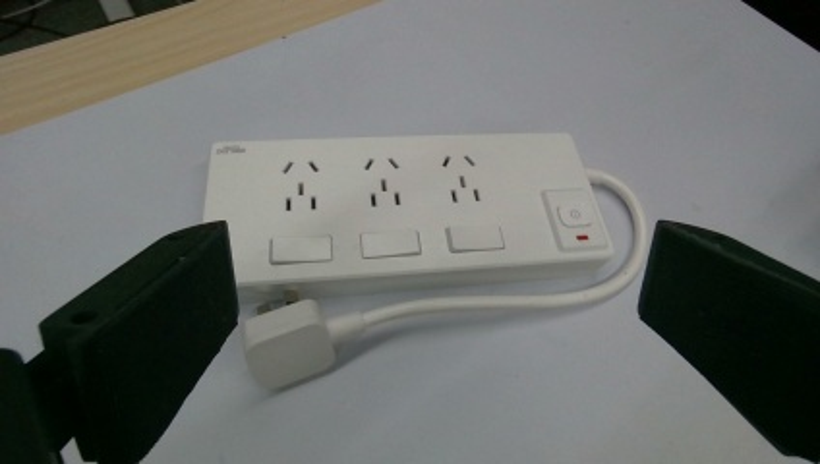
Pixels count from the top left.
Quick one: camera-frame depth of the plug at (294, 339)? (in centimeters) Close to 17.8 cm.
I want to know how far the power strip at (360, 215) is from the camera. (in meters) It's 0.218 m away.
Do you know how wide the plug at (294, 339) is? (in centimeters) roughly 5.2 cm
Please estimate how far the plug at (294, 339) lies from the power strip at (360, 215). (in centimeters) Straight line: 7.1 cm.
